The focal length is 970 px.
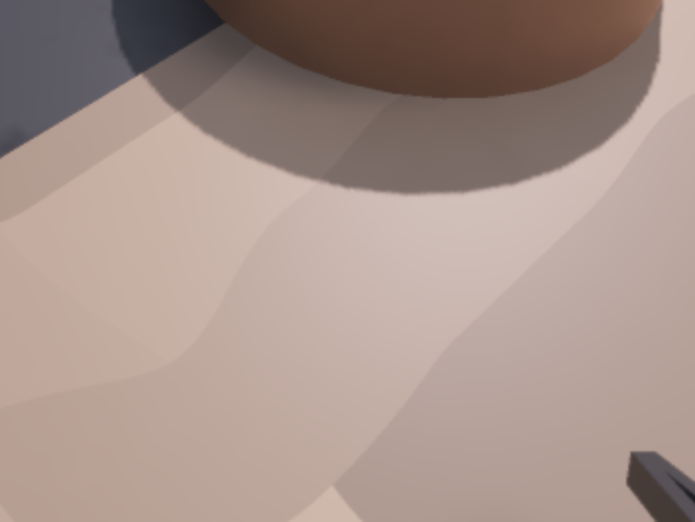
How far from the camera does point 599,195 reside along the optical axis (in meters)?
0.17

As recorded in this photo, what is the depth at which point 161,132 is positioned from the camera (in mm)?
169

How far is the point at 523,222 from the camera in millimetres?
167

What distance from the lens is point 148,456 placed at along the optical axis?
13.3cm

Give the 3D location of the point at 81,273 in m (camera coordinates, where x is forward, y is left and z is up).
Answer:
(0.149, 0.042, -0.002)

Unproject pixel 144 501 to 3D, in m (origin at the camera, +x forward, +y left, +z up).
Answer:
(0.129, 0.027, -0.032)

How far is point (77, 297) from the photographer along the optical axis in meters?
0.15

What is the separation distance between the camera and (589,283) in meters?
0.16

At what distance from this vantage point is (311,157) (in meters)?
0.17

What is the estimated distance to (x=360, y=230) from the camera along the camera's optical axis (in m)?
0.16

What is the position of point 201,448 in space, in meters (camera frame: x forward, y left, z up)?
(0.135, 0.020, -0.026)

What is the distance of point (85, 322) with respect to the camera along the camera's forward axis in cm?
14.4
